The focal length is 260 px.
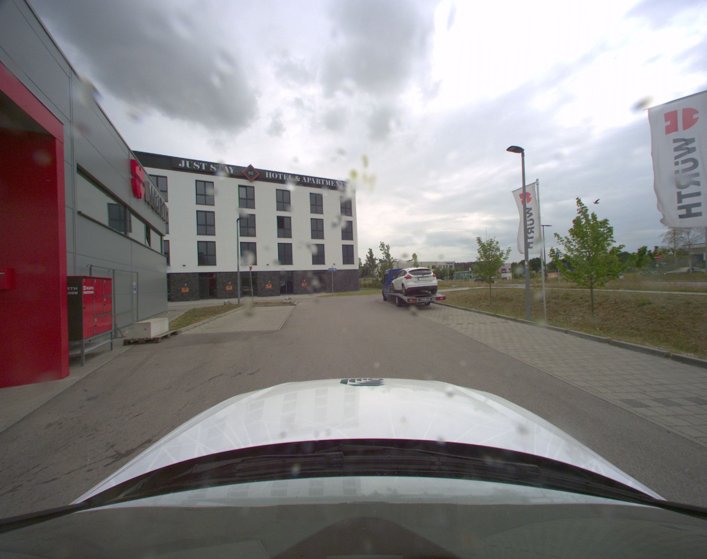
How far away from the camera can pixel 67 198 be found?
4.61m

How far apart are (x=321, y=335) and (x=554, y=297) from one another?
51.3 ft

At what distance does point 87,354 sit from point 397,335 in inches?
271

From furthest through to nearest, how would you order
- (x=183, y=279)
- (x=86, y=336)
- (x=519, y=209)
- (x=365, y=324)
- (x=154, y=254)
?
(x=183, y=279) → (x=519, y=209) → (x=154, y=254) → (x=365, y=324) → (x=86, y=336)

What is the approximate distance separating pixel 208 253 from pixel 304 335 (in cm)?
2556

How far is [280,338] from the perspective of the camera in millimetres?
7275

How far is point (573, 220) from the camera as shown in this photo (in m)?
10.5

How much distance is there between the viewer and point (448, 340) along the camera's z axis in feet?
21.2

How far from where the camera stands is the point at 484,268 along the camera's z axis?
17.3 metres

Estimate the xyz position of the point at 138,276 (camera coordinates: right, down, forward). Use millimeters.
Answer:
(-8087, -35, 9706)

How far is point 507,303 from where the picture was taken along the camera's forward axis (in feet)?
61.6

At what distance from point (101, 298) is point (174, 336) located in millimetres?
2446

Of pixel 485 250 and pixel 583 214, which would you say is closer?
pixel 583 214

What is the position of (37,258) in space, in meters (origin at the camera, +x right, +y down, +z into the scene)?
(-5.23, -0.32, 4.31)

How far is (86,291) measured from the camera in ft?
16.9

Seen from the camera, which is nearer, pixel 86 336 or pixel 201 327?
pixel 86 336

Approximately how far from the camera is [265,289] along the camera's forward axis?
3025cm

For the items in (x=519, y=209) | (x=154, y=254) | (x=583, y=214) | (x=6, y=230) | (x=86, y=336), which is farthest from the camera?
(x=519, y=209)

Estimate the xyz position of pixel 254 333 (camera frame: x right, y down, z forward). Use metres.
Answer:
(-3.21, 1.69, 8.15)

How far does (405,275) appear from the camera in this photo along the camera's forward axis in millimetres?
13936

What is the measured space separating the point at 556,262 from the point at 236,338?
12.9 m

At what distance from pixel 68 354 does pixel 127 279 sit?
591cm

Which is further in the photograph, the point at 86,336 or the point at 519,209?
the point at 519,209
